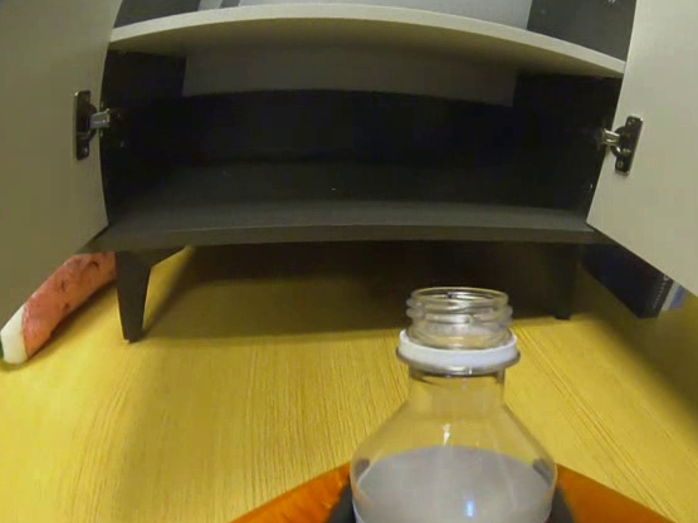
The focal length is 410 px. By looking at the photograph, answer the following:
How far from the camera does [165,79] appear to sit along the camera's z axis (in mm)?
396

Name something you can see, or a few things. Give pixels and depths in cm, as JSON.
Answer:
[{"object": "bottle", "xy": [453, 474], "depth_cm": 8.6}, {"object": "cabinet", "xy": [352, 223], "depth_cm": 28.2}, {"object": "yellow wooden tabletop", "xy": [227, 399], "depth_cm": 25.8}]

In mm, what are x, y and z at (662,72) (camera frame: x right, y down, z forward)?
(229, -185, 214)

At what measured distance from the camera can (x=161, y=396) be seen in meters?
0.258

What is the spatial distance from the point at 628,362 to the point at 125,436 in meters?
0.405

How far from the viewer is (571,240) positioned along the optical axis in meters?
0.293

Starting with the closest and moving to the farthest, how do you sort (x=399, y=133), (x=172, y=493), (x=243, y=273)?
(x=172, y=493), (x=243, y=273), (x=399, y=133)

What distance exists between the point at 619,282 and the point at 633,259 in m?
0.036

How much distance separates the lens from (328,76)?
1.585ft

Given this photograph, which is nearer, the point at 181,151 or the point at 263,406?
the point at 263,406

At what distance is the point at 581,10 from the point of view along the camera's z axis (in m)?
0.343

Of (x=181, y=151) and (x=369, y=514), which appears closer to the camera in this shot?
(x=369, y=514)

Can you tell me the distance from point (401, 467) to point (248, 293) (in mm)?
312

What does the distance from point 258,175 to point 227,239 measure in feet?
0.514

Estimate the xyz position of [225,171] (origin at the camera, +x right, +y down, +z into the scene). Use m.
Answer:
(-0.141, -0.113, 0.425)

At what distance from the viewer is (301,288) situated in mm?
390

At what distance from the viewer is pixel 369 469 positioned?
9.9cm

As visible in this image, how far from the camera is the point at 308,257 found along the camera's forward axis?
0.448m
